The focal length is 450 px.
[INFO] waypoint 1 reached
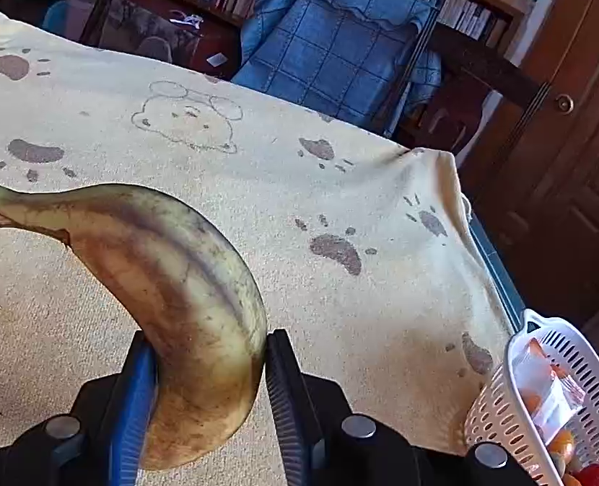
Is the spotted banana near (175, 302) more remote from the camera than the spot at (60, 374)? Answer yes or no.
no
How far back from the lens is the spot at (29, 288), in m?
0.203 meters
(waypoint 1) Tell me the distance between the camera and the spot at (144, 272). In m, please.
0.095 meters
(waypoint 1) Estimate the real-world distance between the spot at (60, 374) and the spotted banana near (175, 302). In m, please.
0.131 meters
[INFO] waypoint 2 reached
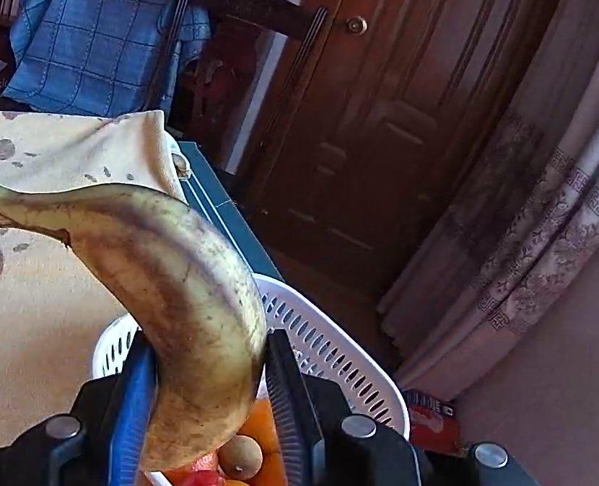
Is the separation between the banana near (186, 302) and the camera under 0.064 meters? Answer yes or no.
no
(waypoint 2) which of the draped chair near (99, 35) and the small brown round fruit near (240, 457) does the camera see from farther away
the draped chair
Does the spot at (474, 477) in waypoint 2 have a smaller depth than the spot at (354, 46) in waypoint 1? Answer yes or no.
yes
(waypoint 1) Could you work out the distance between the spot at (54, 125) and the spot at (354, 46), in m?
1.151 meters
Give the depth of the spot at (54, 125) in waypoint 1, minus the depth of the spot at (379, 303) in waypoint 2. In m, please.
-1.487 meters
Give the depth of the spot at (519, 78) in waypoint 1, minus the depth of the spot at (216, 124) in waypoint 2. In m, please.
-0.196 meters
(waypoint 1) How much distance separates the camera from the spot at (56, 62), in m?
0.363 meters
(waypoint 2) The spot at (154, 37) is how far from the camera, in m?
1.124 meters
